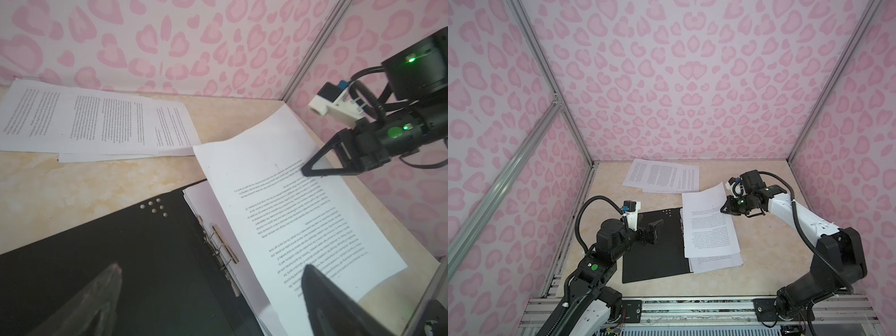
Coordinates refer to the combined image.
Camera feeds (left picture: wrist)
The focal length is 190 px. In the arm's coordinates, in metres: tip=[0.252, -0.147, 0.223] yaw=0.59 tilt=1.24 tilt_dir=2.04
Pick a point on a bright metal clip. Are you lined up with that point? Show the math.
Bright metal clip: at (224, 247)
Going straight down, the gripper lands at: (155, 327)
Gap right in the image ≈ 0.096 m
Gap up in the image ≈ 0.102 m
Image right, in the arm's axes = (cos(yaw), sin(yaw)) = (cos(0.59), sin(0.59)) = (0.831, 0.556)
Image up, in the arm's axes = (-sin(yaw), cos(yaw)) = (-0.556, 0.831)
Move = gap right × image right + gap up × image up = 0.096 × (0.831, 0.556) + 0.102 × (-0.556, 0.831) = (0.023, 0.138) m
Target = tip + move = (0.252, -0.147) + (0.023, 0.138) = (0.275, -0.009) m
Length of the move = √(0.023² + 0.138²) = 0.140 m
Lined up (within 0.02 m)? 0.140 ≥ 0.02, so no
